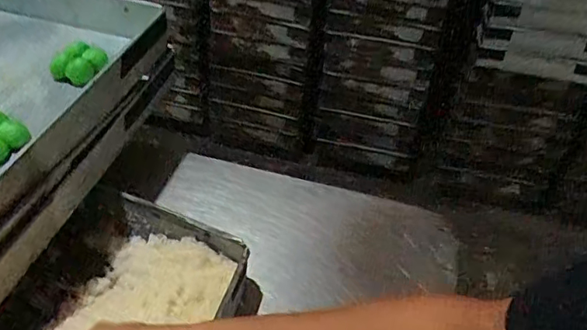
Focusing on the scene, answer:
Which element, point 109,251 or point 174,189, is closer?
point 109,251

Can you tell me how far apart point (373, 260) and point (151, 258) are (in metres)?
0.282

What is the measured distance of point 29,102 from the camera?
679 mm

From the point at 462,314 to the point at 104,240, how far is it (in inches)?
17.33

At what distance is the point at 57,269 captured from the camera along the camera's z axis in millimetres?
615

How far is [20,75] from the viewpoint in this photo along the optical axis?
70.5 cm

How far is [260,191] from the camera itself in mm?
766

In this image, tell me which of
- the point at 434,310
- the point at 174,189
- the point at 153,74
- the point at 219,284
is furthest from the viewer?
the point at 153,74

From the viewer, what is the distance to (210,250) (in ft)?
2.097

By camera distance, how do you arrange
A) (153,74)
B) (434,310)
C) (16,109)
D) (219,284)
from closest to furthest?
1. (434,310)
2. (219,284)
3. (16,109)
4. (153,74)

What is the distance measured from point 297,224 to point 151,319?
0.751 ft

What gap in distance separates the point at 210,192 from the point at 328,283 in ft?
0.719

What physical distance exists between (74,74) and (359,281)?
463 millimetres

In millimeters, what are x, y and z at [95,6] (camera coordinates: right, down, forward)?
(-297, -237, 789)

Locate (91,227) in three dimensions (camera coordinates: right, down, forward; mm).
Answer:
(-253, 78, 660)

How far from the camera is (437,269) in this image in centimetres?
67.4

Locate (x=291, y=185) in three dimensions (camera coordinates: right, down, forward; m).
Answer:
(-0.003, 0.030, 0.783)

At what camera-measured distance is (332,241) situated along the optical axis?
0.714 metres

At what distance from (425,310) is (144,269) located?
36.6cm

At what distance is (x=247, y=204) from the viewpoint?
0.745m

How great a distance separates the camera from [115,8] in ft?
2.544

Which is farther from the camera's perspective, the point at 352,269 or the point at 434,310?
the point at 352,269

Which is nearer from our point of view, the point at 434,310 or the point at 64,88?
the point at 434,310
